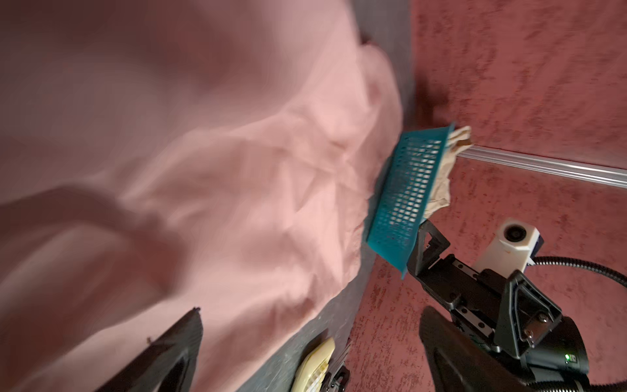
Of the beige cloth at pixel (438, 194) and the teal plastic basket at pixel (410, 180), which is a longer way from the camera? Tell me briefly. The beige cloth, I'd say.
